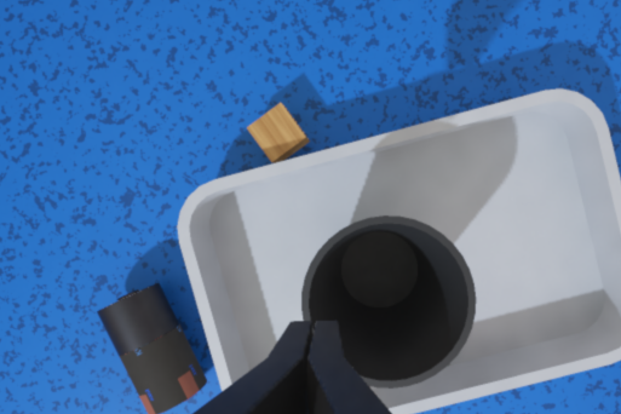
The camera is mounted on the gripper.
<question>How far would the fingers have to move in a straight line to touch the surface at (x=104, y=374)?</question>
<answer>20.0 cm</answer>
<question>alignment move for the tray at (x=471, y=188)?</question>
<answer>right by 7.7 cm and up by 4.6 cm</answer>
<question>how far do I still have to push forward to be even with the block</question>
<answer>11.6 cm</answer>
